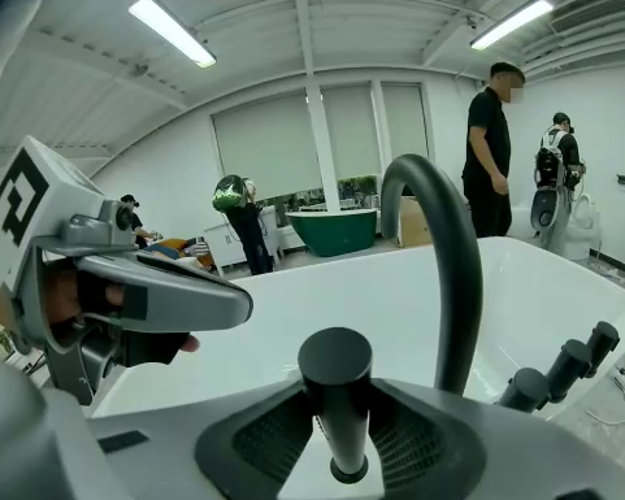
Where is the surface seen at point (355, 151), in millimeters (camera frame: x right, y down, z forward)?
(603, -1507, 2826)

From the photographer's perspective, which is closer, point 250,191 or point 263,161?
point 250,191

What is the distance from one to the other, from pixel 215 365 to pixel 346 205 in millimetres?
2793

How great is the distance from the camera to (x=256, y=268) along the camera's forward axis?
2218mm

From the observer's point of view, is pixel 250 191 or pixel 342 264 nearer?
pixel 342 264

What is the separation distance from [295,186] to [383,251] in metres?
1.64

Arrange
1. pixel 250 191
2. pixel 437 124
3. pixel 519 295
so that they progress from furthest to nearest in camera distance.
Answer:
pixel 437 124, pixel 250 191, pixel 519 295

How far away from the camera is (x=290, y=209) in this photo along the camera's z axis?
3.14 metres

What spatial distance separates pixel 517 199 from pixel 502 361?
3318mm

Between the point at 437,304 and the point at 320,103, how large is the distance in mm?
3017

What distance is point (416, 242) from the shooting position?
7.735ft

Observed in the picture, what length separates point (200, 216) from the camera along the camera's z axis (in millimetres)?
3088

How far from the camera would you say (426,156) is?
2.75 metres

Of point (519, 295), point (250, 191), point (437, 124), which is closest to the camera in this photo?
point (519, 295)

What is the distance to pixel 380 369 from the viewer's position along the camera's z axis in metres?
0.73

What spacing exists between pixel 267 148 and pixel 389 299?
290.0 cm

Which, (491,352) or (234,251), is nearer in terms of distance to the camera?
(491,352)

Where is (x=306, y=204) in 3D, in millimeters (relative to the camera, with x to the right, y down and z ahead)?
(-108, -711, 3105)

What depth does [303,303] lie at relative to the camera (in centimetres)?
74.1

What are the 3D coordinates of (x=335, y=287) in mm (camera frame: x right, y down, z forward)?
(86, 141, 723)

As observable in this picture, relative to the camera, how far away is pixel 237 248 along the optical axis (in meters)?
2.67

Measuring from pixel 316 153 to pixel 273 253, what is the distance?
5.211 ft

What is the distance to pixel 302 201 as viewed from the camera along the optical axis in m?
3.09
